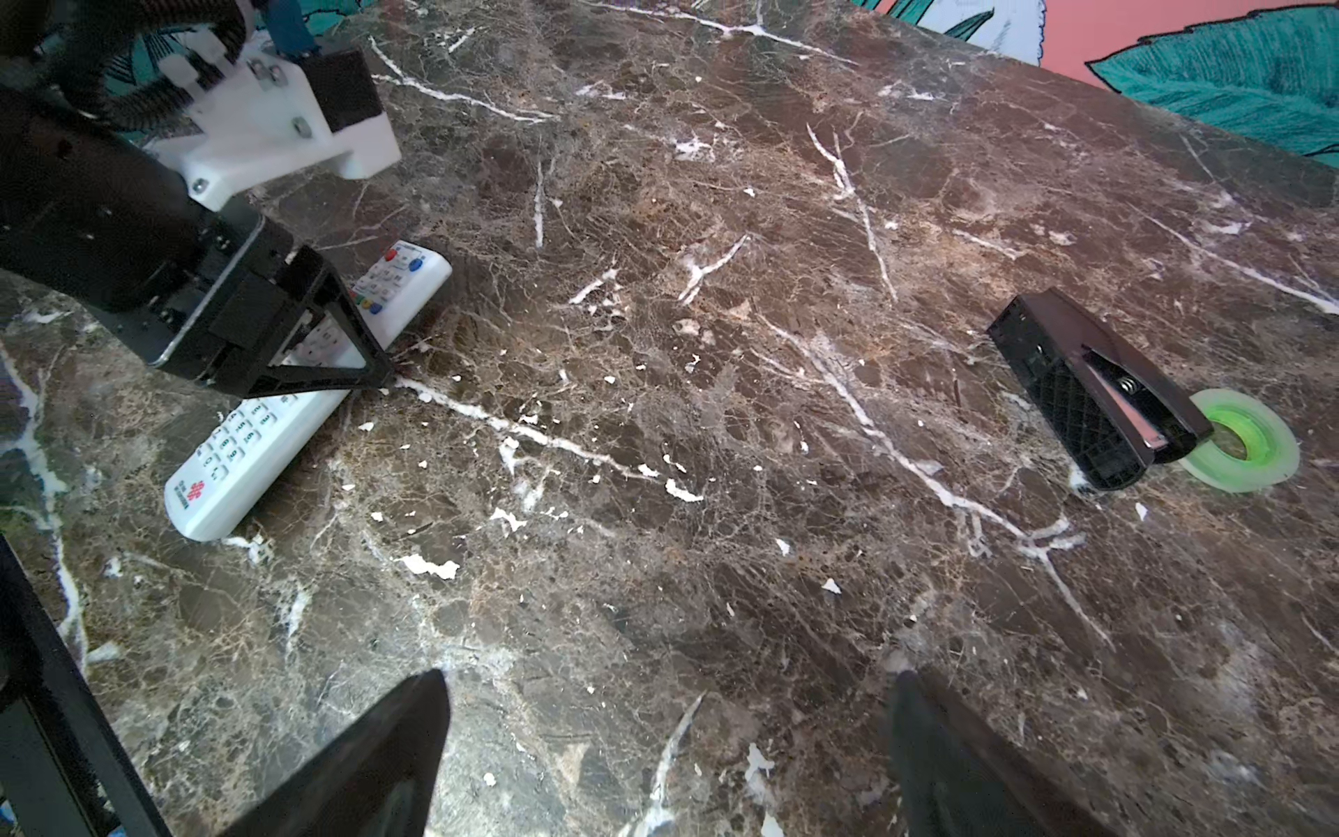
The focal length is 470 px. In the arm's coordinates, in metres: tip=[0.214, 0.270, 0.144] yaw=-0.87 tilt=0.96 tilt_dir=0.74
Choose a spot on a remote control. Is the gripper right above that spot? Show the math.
Remote control: at (216, 486)
Where the gripper would land: (674, 703)
Gap right in the image ≈ -0.229 m
Gap up in the image ≈ 0.091 m
Image right, in the arm's axes = (cos(yaw), sin(yaw)) = (cos(-0.87), sin(-0.87)) = (0.645, -0.764)
Image up, in the arm's axes = (-sin(yaw), cos(yaw)) = (0.764, 0.645)
Move = gap right × image right + gap up × image up = -0.229 × (0.645, -0.764) + 0.091 × (0.764, 0.645) = (-0.078, 0.234) m
New position = tip + move = (0.214, 0.270) + (-0.078, 0.234) = (0.136, 0.504) m
Distance to move = √((-0.078)² + 0.234²) = 0.247 m
Lined up (within 0.02 m)? 0.247 ≥ 0.02, so no
